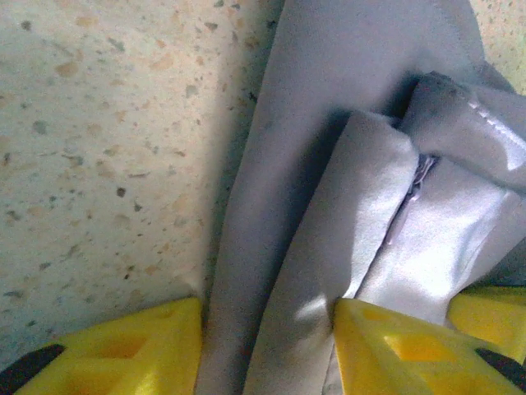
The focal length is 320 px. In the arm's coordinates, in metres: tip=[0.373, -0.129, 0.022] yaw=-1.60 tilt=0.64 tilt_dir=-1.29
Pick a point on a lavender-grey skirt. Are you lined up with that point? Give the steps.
Lavender-grey skirt: pixel (362, 99)
Spot straight below the gripper: (267, 314)
Offset right in the image ≈ 0.027 m
Offset up in the image ≈ 0.060 m
Image right, in the arm's axes = (cos(yaw), sin(yaw)) = (cos(-1.60), sin(-1.60)) = (-0.029, -1.000)
Image up, in the arm's axes = (-sin(yaw), cos(yaw)) = (1.000, -0.029)
Move = offset right * image right + offset up * image up = 0.027 * (-0.029, -1.000) + 0.060 * (1.000, -0.029) = (0.059, -0.029) m
Goal = tip + move = (0.373, -0.129) + (0.059, -0.029) = (0.432, -0.158) m
Distance to move = sqrt(0.059^2 + (-0.029)^2) = 0.066 m
Lined up (within 0.02 m)? 0.066 >= 0.02, so no
